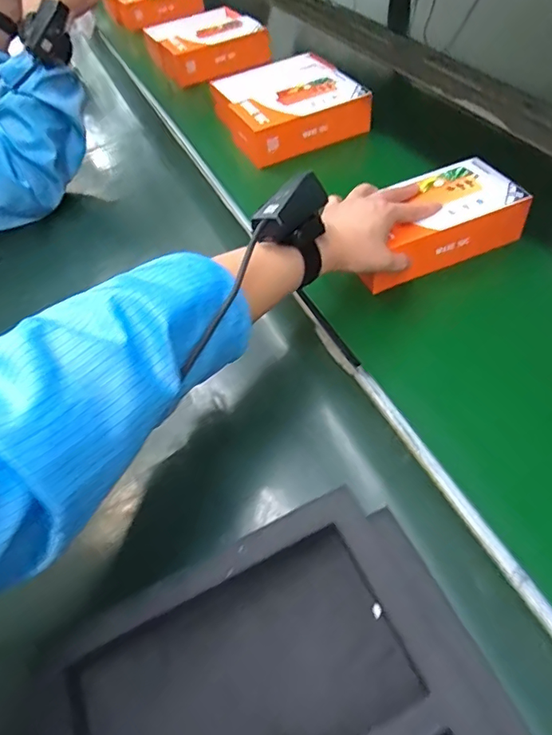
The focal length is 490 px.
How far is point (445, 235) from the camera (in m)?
0.522
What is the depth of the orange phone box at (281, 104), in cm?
76.2
